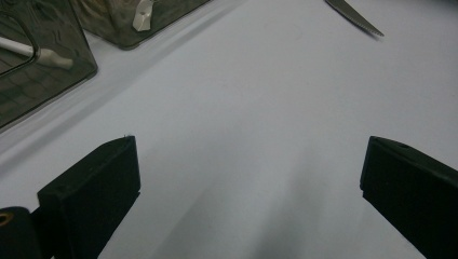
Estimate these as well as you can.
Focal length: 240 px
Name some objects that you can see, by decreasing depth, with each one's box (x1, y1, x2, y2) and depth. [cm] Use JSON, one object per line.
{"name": "silver metal piece", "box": [133, 0, 153, 31], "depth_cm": 20.0}
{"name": "transparent gray plastic tray", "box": [71, 0, 211, 50], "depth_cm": 18.9}
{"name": "transparent gray plastic tray", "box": [0, 0, 97, 128], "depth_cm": 14.8}

